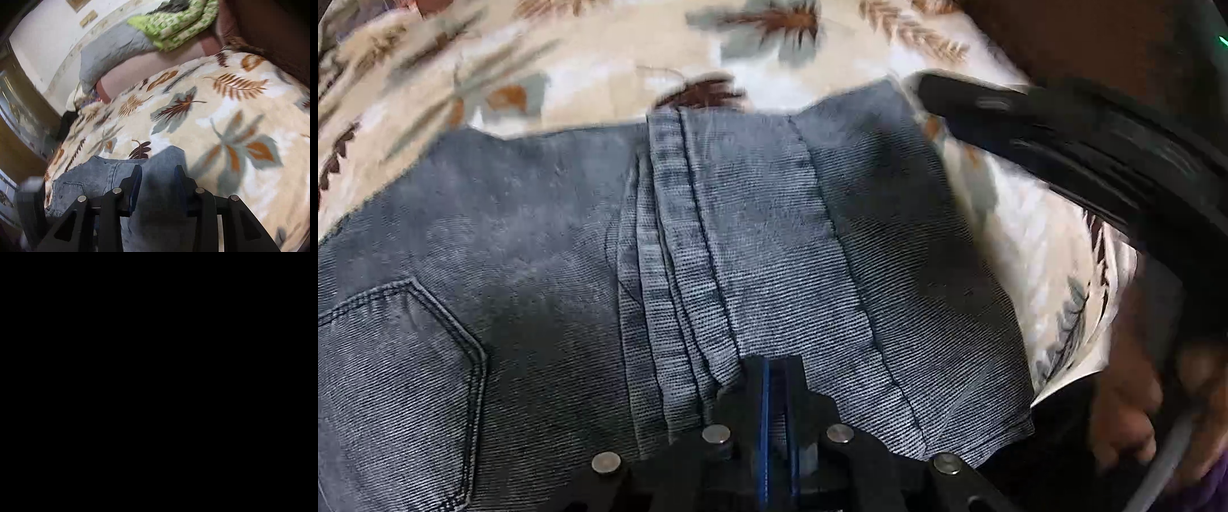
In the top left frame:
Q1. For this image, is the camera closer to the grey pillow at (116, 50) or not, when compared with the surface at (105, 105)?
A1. Yes

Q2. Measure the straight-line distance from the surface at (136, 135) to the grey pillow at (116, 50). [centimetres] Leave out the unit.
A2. 52.1

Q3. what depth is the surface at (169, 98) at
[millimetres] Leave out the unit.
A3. 334

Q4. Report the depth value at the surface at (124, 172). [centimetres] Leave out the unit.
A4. 19.7

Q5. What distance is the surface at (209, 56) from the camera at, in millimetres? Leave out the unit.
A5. 441

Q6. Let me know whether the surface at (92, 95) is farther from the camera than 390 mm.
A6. Yes

